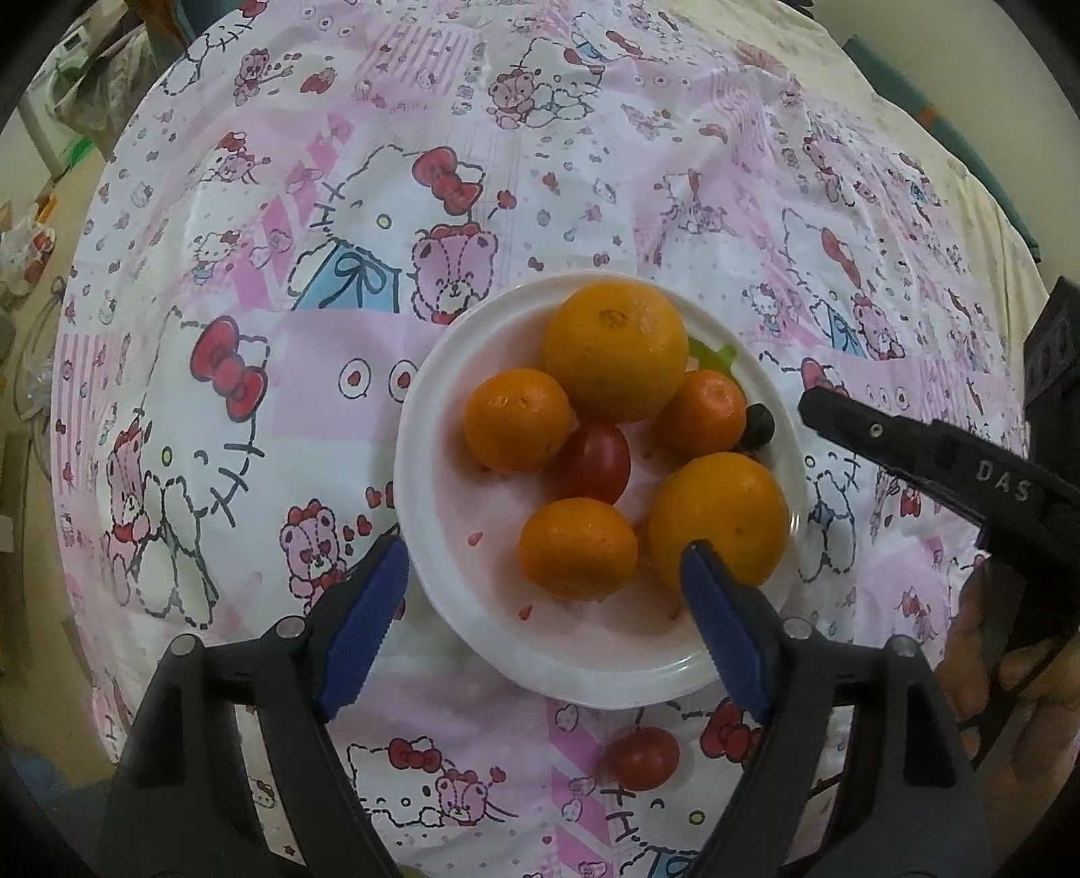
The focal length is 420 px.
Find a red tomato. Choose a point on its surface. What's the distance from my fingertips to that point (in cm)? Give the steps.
Where the fingertips would meet: at (541, 542), depth ≈ 13.1 cm
Red tomato: at (590, 465), depth ≈ 16.5 cm
Ahead = object depth − fingertip depth = 16.5 − 13.1 = 3.4 cm
Right of the fingertips ≈ 1.9 cm
Down from the fingertips ≈ -2.3 cm
Distance = √(ahead² + right² + down²) = √(3.4² + 1.9² + (-2.3)²) = 4.5 cm
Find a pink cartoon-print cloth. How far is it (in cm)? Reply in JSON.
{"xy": [339, 175], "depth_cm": 18.9}
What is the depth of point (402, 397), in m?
0.17
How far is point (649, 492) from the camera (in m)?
0.19
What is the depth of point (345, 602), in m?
0.08
